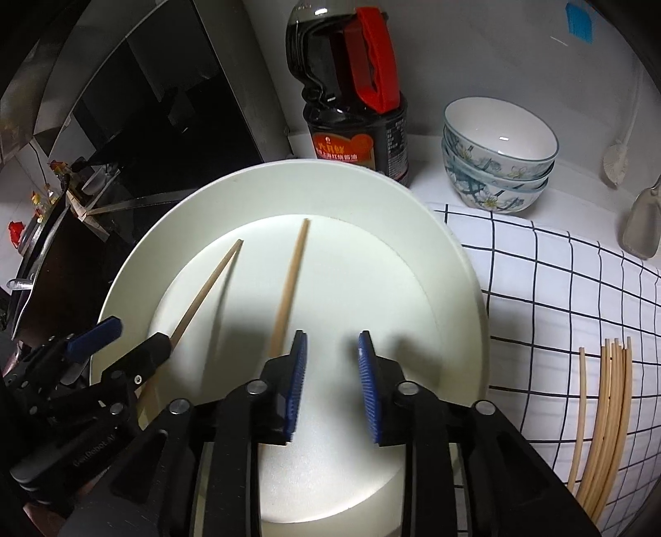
nearest pick (point [278, 407], point [453, 276]) = point [278, 407]
point [368, 198] depth beyond point [414, 370] (millimetres) = 29
camera-to-point [509, 339] distance (millimetres) = 162
